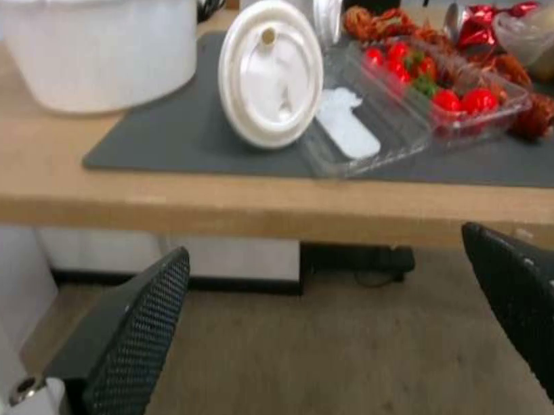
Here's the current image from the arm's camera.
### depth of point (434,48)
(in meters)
About 0.396 meters.

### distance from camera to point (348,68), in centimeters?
About 38.1 centimeters.

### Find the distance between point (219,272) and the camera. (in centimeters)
About 116.2 centimeters.

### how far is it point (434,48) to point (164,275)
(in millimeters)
About 407 millimeters.

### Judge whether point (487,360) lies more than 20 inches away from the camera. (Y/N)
Y.

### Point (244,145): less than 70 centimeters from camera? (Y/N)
Y.

